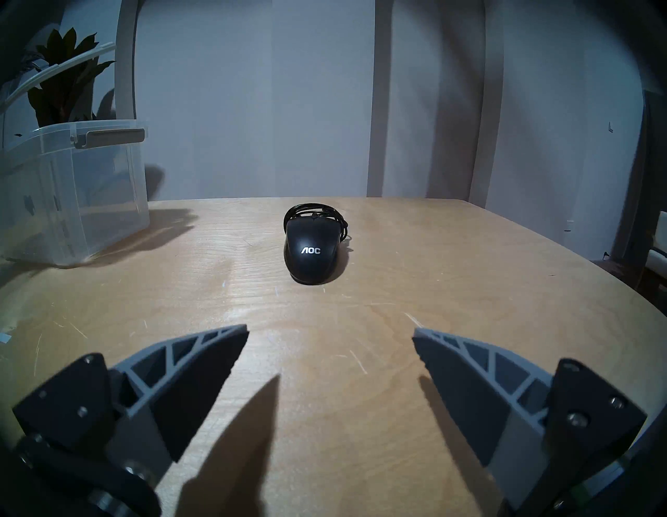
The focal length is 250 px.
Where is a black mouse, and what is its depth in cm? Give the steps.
Location: (316, 228)
Edges: (284, 243), (339, 243)
Span in the image = 339 − 284 = 55 px
True span ≈ 5.3 cm
Distance = focal length × true span / span in the image = 250 × 5.3 / 55 = 24.1 cm
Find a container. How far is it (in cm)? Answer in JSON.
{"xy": [86, 207], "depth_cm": 25.1}
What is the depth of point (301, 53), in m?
1.09
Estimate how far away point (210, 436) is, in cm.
10.5
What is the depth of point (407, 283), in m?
0.24
